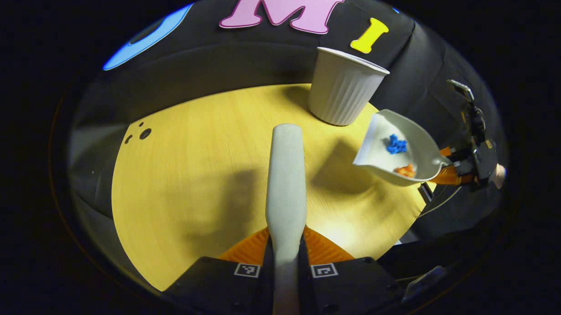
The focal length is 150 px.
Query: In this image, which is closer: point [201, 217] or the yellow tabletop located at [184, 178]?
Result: point [201, 217]
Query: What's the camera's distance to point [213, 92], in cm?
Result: 46.7 cm
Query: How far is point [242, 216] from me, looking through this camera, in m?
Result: 0.251 m
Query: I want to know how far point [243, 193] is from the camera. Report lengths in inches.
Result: 11.0 in
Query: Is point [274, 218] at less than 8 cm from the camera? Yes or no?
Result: no
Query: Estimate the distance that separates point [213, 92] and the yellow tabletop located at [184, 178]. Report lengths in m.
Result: 0.385 m
